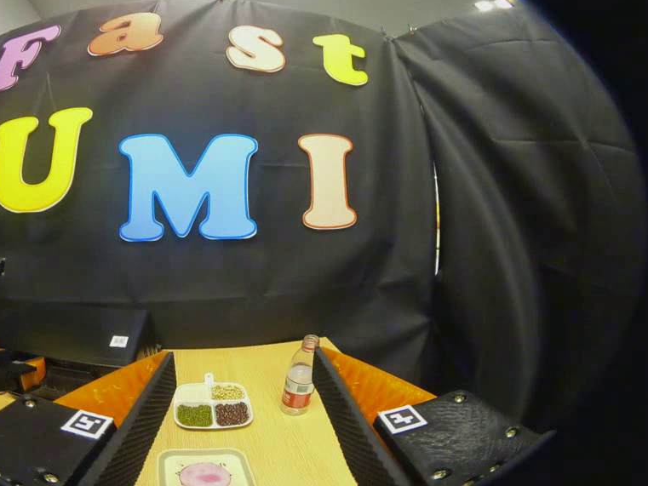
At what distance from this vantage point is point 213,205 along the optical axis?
0.599m

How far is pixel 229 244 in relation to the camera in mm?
638

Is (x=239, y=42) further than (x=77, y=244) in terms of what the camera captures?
Yes

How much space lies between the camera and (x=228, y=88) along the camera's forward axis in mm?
572

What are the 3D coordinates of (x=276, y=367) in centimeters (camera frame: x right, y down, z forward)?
(-10.1, 36.2, 62.9)

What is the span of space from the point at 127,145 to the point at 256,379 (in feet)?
2.331

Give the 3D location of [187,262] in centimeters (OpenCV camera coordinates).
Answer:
(-32.5, 5.5, 59.6)

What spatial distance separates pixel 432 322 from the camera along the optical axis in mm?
933

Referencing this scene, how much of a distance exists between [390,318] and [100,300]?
2.876ft

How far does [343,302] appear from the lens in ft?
2.731

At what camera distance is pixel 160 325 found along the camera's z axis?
585 millimetres

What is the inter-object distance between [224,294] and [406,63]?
1.177m

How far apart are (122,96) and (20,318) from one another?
0.655m

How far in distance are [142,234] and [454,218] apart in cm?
91.8

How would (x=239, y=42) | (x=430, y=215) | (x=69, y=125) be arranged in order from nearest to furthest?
(x=69, y=125) → (x=239, y=42) → (x=430, y=215)

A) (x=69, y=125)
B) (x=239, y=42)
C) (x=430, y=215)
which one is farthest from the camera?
(x=430, y=215)

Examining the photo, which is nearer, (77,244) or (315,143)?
(77,244)

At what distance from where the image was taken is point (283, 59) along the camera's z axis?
638 millimetres

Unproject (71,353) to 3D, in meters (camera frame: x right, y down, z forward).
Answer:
(-0.376, 0.211, 0.255)

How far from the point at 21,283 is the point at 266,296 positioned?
0.701 metres

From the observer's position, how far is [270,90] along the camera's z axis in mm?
628

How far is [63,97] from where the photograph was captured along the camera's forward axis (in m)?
0.351

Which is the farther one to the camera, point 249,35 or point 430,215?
point 430,215
